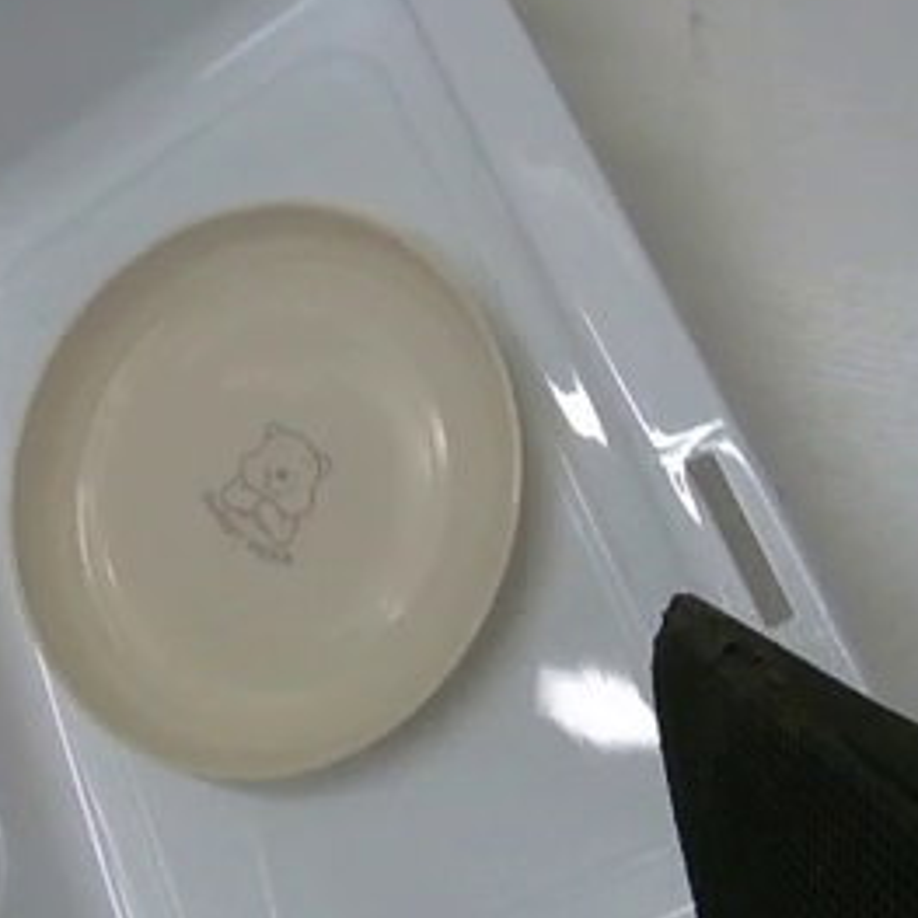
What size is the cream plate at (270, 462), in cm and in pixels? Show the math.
Actual size ≈ 20.5 cm
Edges: (139, 745), (395, 233)
Apparent size = sqrt((395 - 139)^2 + (745 - 233)^2) = 572 px
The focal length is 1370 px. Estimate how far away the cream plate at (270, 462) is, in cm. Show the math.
Distance = focal length * actual size / apparent size = 1370 * 20.5 / 572 = 49.1 cm
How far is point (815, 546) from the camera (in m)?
0.41
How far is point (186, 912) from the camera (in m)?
0.48
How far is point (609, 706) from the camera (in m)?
0.42
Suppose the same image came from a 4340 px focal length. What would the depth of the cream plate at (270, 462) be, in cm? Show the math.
Distance = focal length * actual size / apparent size = 4340 * 20.5 / 572 = 155.5 cm
